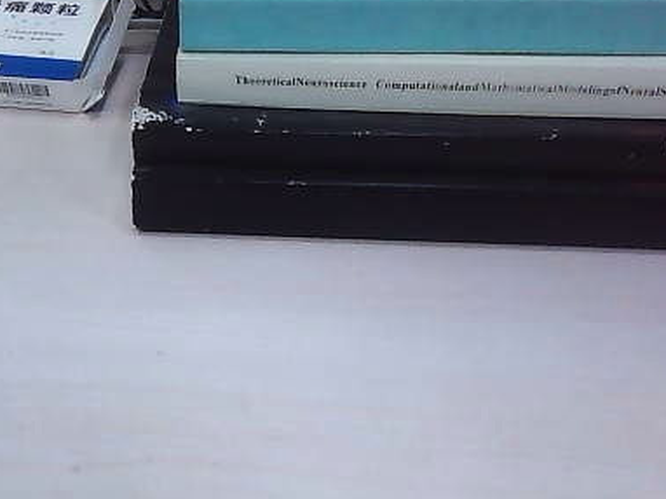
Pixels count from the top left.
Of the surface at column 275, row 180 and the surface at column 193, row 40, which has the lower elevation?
The surface at column 275, row 180.
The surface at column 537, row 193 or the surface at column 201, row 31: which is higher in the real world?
The surface at column 201, row 31.
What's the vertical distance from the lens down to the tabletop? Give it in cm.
20.1 cm.
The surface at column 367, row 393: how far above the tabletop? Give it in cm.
0.0 cm.
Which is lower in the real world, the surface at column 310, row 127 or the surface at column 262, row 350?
The surface at column 262, row 350.
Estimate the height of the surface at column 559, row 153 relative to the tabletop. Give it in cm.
4.1 cm.
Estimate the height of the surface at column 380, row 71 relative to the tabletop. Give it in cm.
6.6 cm.
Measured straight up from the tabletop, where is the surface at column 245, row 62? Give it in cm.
6.7 cm.
